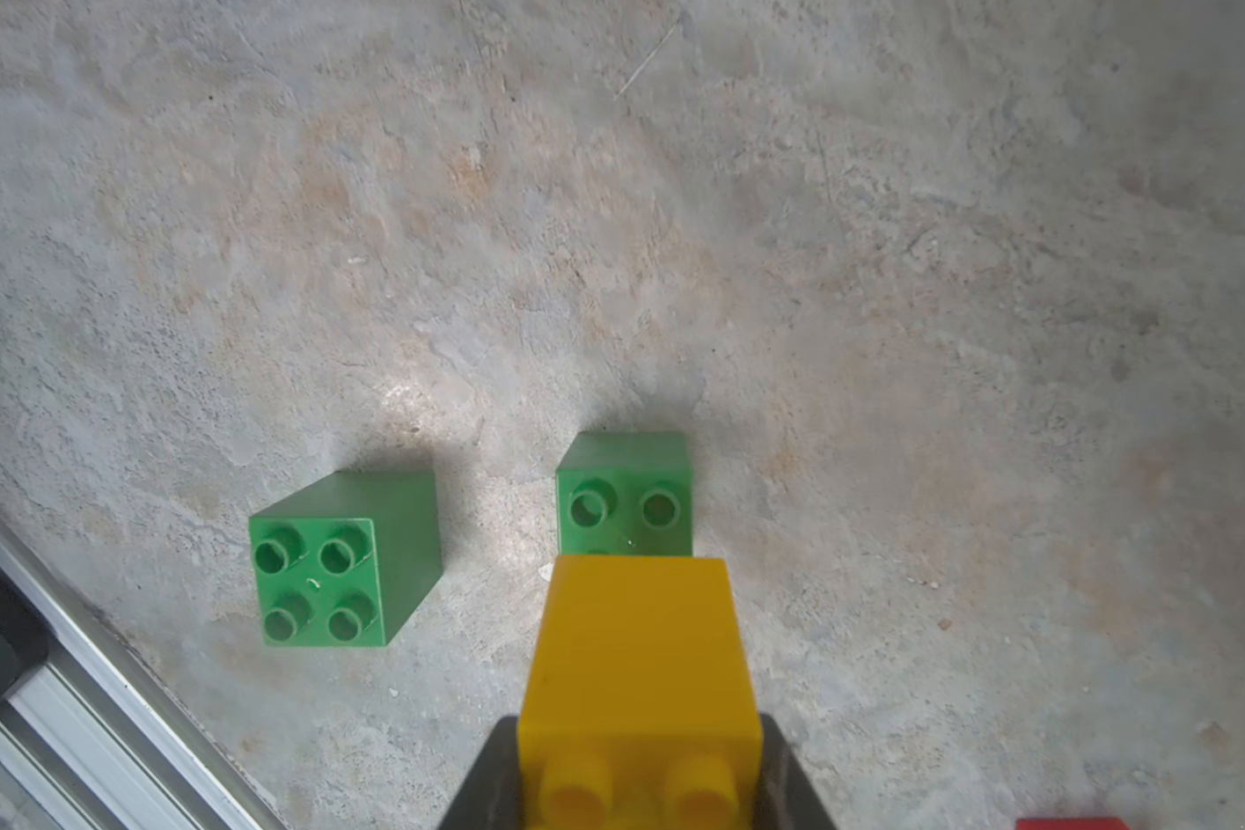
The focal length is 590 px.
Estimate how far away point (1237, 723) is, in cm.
17.9
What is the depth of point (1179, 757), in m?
0.181
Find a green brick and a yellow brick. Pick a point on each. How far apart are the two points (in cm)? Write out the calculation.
Green brick: at (626, 492), depth ≈ 14.4 cm
Yellow brick: at (640, 668), depth ≈ 8.5 cm
Difference in the image plane ≈ 1.5 cm
Depth difference = 14.4 - 8.5 = 5.9 cm
Straight-line distance = √(difference in the image plane² + depth difference²) = √(1.5² + 5.9²) = 6.1 cm
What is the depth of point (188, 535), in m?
0.189
